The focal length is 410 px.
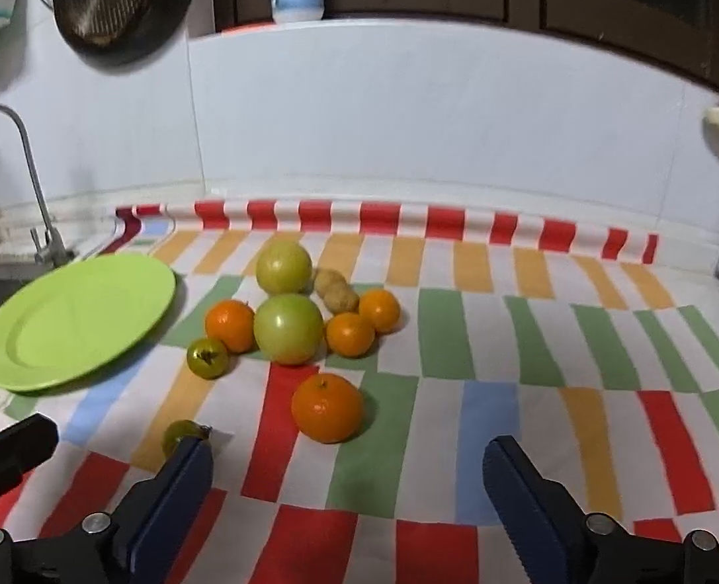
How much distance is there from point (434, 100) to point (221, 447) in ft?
1.26

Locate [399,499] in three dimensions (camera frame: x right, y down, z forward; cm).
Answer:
(2.2, 10.9, 19.5)

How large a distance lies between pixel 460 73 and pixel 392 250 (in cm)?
20.9

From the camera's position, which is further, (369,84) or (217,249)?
(217,249)

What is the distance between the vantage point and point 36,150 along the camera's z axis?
477mm

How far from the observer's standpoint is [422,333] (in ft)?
1.03

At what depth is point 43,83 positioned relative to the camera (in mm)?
415

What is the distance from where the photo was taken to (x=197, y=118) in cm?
44.0

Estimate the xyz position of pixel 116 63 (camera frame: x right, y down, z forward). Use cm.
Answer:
(-30.3, -29.9, 39.2)

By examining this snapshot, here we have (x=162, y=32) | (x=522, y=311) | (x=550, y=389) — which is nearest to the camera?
(x=550, y=389)

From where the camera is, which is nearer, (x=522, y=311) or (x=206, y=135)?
(x=522, y=311)

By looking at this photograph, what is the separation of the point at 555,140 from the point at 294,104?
29.4 cm

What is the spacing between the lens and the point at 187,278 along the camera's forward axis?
39.4 cm

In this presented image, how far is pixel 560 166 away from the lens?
1.356 feet

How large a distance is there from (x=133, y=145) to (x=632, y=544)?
1.970 ft

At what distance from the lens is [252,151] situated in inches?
18.04

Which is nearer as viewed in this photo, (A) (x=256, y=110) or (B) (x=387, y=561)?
(B) (x=387, y=561)

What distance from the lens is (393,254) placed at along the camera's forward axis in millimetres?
427

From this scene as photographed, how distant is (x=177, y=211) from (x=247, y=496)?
0.40 m

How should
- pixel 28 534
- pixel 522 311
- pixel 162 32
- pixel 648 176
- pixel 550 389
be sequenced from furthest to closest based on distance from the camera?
pixel 648 176, pixel 162 32, pixel 522 311, pixel 550 389, pixel 28 534

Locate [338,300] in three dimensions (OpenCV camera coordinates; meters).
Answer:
(-0.016, 0.007, 0.324)

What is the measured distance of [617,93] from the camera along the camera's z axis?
0.35m

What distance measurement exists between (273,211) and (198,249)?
98 mm
